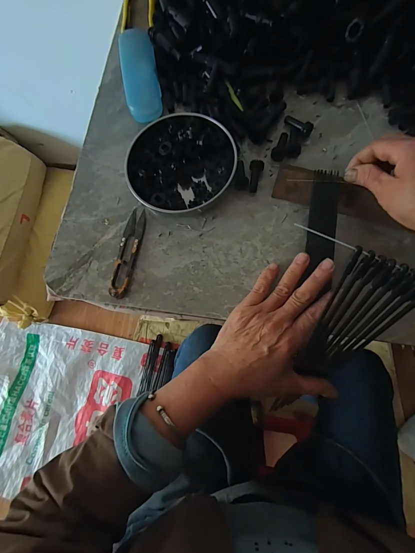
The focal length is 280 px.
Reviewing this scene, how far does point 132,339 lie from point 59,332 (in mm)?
306

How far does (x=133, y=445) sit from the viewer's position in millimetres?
253

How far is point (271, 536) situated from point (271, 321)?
0.206 metres

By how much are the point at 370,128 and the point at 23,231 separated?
3.581 feet

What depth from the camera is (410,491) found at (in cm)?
92.4

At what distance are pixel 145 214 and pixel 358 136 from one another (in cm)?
29.3

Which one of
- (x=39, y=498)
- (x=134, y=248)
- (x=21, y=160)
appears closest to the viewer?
(x=39, y=498)

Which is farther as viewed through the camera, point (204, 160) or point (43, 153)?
point (43, 153)

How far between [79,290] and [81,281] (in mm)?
12

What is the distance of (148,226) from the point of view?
364 mm

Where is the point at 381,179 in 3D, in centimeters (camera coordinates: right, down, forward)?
(17.4, -9.7, 28.0)

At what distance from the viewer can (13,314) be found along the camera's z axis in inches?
41.57

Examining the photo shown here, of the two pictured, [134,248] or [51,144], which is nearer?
[134,248]

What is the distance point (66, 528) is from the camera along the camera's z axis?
0.725ft

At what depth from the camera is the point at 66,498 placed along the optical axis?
9.23 inches

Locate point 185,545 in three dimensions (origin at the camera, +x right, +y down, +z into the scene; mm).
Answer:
(-18, 216, 226)

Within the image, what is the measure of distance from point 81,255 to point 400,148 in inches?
14.62

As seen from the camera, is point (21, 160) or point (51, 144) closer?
point (21, 160)

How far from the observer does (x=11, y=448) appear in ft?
3.489

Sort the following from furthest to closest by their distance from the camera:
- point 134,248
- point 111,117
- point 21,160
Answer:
point 21,160 → point 111,117 → point 134,248

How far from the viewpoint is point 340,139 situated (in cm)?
36.4

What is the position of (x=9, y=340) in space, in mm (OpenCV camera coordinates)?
(-815, 262, 1152)

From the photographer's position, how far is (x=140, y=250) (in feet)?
1.166
